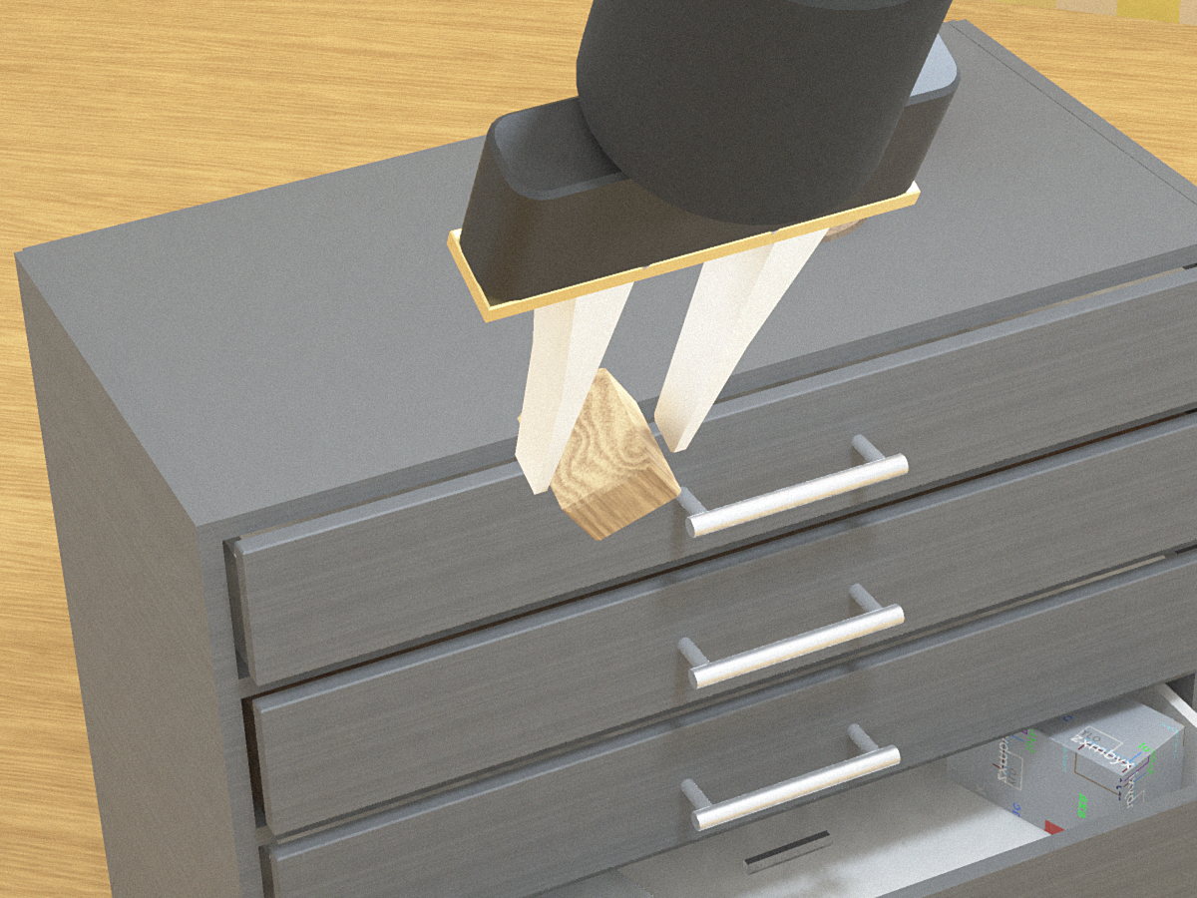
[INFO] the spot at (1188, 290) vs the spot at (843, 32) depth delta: 108.5 cm.
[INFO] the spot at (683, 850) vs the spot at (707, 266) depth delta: 110.7 cm.
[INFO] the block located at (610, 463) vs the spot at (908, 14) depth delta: 18.4 cm.
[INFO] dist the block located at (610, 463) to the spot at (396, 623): 78.0 cm.
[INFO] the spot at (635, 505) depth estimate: 82.3 cm.
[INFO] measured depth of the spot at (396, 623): 157.6 cm.
